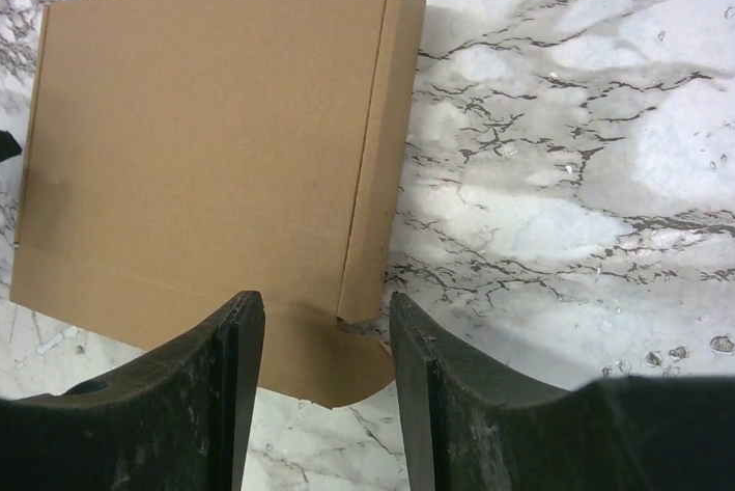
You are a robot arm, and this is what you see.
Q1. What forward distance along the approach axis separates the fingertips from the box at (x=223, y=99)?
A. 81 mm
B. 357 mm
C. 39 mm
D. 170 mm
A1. A.

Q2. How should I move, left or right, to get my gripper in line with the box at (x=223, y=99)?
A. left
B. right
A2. A.

